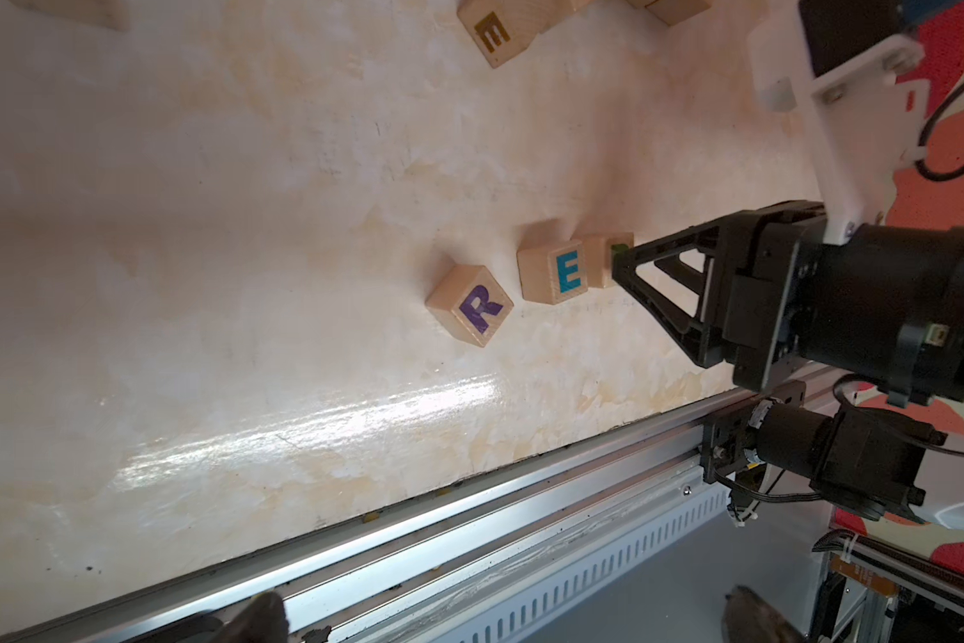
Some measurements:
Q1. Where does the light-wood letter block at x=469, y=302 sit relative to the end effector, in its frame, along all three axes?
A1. 1.5 cm left, 1.8 cm up and 14.3 cm forward

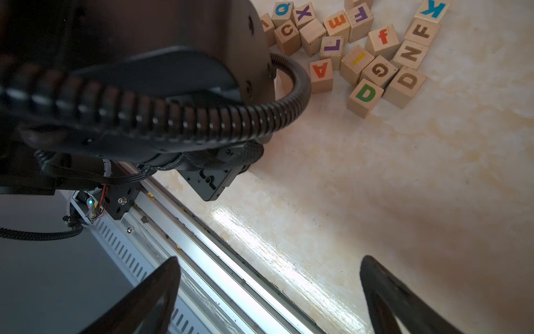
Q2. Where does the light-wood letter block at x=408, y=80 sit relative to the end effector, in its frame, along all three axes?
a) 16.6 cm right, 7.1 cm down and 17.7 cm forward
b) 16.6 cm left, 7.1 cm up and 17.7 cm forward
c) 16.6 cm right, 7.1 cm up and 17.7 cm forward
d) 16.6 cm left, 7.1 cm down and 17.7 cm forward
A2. c

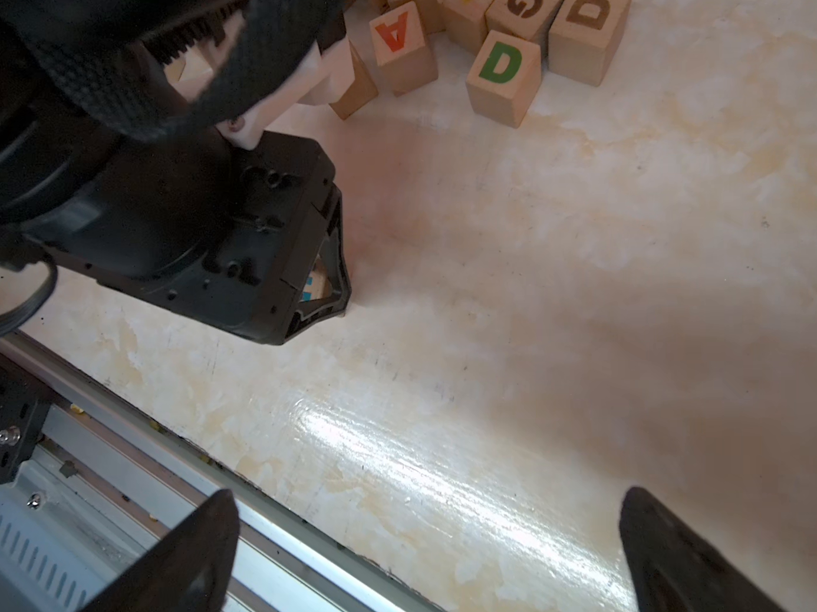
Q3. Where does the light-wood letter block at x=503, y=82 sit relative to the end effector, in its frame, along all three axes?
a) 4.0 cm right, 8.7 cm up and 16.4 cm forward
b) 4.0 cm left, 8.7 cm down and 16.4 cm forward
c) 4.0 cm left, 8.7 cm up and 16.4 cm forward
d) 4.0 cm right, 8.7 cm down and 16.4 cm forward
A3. a

